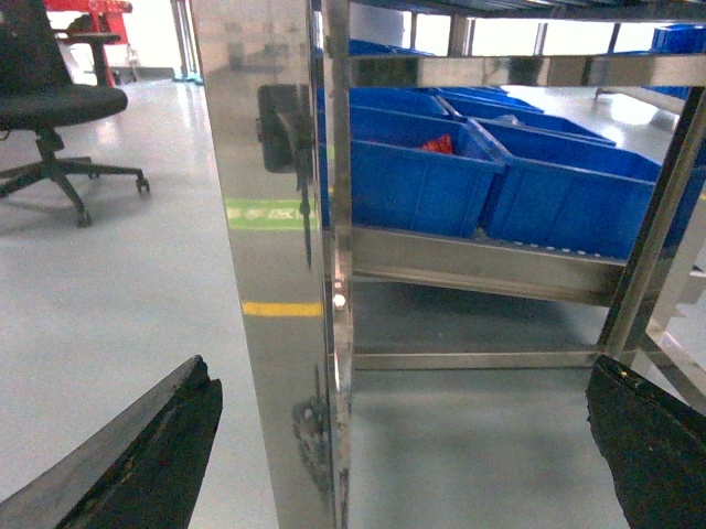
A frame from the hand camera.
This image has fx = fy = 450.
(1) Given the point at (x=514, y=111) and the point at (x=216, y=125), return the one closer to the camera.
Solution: The point at (x=216, y=125).
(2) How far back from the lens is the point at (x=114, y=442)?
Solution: About 7.1 centimeters.
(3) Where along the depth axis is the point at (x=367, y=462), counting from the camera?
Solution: About 77.5 centimeters.
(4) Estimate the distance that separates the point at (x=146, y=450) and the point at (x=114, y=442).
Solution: About 0.5 centimeters.
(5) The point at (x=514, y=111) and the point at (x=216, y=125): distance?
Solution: About 153.9 centimeters.
